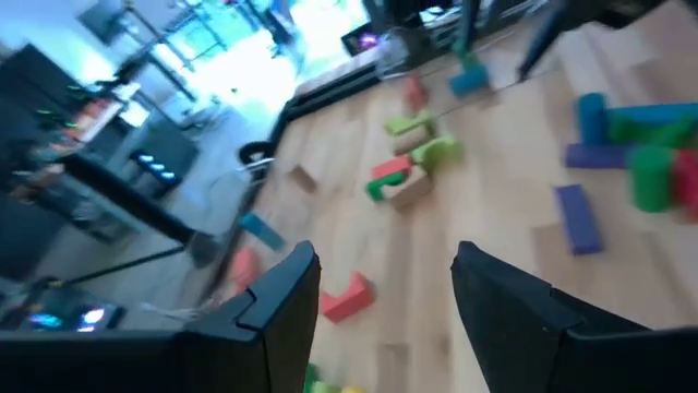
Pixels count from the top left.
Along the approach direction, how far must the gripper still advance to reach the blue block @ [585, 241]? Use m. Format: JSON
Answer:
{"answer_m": 0.193}
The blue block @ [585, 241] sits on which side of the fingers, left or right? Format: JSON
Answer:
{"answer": "right"}
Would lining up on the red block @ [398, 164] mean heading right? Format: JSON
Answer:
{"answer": true}
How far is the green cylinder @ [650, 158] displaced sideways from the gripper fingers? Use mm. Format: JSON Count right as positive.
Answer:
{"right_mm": 236}
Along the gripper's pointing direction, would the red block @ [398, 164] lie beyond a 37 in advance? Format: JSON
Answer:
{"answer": false}
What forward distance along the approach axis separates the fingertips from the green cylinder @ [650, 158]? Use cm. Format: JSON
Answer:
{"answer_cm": 18.8}
